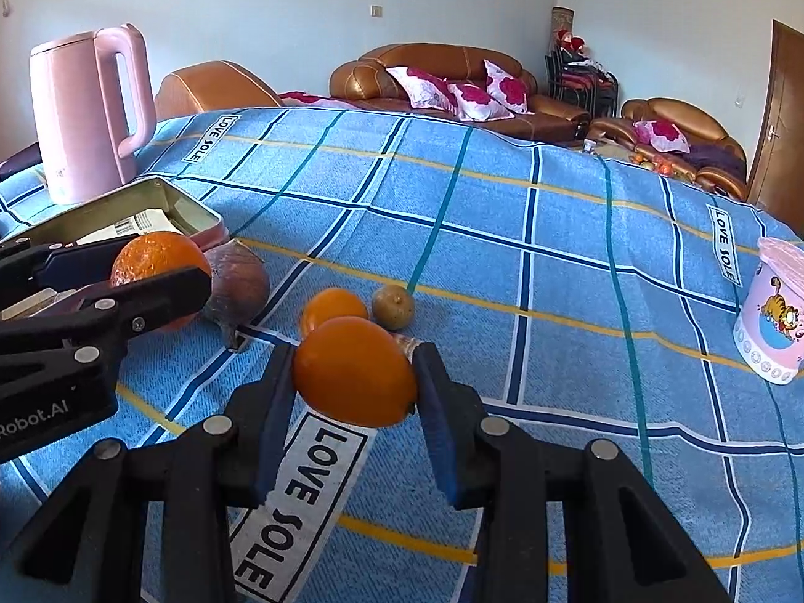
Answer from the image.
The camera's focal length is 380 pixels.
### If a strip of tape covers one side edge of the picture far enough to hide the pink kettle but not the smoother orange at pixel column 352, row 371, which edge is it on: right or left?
left

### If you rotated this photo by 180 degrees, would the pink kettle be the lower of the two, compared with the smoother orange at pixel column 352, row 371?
yes

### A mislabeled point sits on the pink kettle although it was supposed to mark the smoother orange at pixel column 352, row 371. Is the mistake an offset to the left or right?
left

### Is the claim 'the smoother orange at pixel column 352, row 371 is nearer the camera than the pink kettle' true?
yes

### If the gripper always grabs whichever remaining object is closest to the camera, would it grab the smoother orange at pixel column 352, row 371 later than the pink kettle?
no

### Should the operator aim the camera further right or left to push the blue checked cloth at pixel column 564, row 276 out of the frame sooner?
left

